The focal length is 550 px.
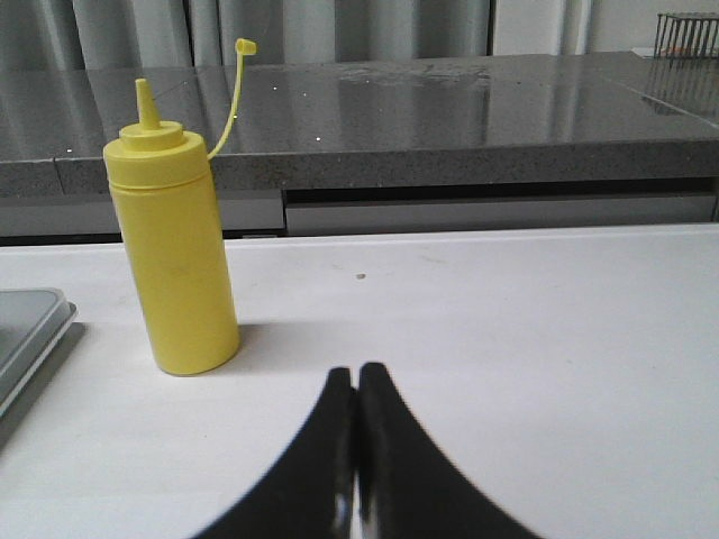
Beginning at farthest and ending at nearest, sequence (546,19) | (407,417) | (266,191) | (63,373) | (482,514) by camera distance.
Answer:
(546,19) → (266,191) → (63,373) → (407,417) → (482,514)

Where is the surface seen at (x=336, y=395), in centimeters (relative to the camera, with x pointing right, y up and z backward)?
(-0.3, -2.4, -9.7)

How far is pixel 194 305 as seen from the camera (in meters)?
0.38

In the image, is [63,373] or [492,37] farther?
[492,37]

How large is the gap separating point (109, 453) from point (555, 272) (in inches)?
15.45

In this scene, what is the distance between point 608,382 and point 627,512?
10.6cm

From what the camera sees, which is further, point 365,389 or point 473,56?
point 473,56

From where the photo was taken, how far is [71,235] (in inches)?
24.28

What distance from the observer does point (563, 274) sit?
1.682 ft

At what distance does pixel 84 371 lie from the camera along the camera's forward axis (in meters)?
0.41

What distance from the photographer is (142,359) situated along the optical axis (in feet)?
1.38

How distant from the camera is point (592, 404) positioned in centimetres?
36.2

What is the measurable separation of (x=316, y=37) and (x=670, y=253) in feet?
2.65

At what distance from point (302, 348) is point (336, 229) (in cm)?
21.2

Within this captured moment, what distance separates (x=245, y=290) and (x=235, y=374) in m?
0.12

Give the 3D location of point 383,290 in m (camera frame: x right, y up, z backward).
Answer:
(0.025, -0.030, -0.500)

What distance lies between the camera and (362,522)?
96 mm

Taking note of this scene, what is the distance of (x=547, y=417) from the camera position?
0.35 metres

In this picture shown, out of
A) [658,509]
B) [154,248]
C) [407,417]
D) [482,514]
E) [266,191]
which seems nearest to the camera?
[482,514]

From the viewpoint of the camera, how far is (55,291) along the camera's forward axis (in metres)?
0.44

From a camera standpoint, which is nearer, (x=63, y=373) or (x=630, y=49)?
(x=63, y=373)

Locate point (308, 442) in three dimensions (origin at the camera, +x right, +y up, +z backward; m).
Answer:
(-0.007, -0.028, -0.083)

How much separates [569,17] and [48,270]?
3.278 feet
